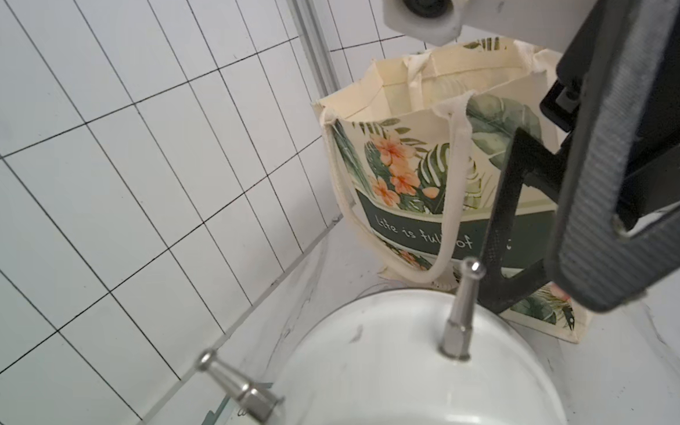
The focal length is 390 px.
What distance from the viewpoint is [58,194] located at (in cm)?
47.5

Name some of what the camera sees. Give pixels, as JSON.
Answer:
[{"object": "thin posts", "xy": [461, 313]}]

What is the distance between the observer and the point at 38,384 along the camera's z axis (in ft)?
1.516

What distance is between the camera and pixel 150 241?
0.543 meters

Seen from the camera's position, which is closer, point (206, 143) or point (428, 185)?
point (428, 185)

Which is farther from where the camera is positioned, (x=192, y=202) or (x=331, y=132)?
(x=192, y=202)

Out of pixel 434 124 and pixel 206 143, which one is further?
pixel 206 143

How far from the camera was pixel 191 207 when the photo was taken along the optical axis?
22.93 inches

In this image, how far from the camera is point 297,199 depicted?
730 mm

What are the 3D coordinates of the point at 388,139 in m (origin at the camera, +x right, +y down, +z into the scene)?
(0.045, -0.059, 0.340)

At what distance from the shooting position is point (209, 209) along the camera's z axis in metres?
0.603

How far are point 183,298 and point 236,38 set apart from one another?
1.186 feet

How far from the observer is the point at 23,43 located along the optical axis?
17.83 inches

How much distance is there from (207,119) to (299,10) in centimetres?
25.5

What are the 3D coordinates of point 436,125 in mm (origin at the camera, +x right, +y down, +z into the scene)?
(80, -66, 309)

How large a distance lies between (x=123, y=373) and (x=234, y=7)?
1.610ft

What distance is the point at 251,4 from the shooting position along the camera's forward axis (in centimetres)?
64.8

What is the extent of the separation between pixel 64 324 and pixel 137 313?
0.231ft
